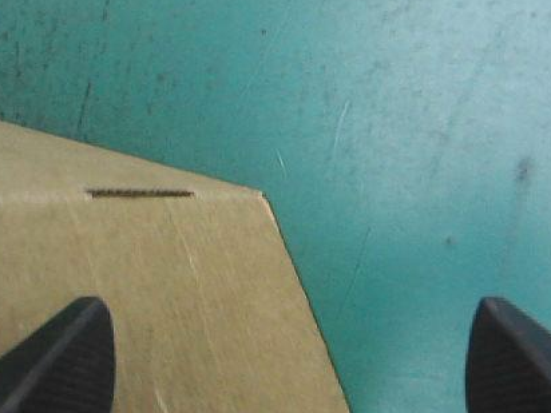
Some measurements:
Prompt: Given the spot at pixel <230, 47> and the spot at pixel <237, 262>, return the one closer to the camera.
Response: the spot at pixel <237, 262>

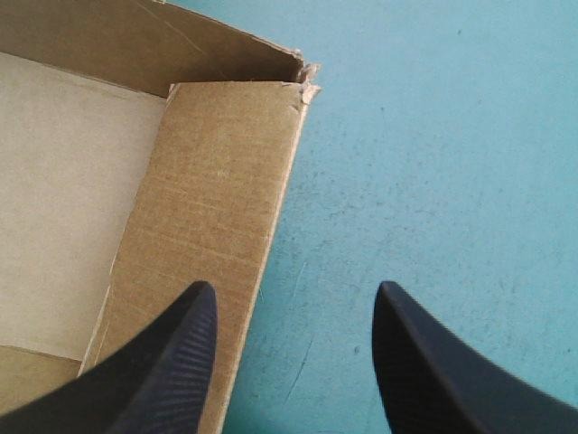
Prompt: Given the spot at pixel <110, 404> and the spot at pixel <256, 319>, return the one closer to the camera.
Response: the spot at pixel <110, 404>

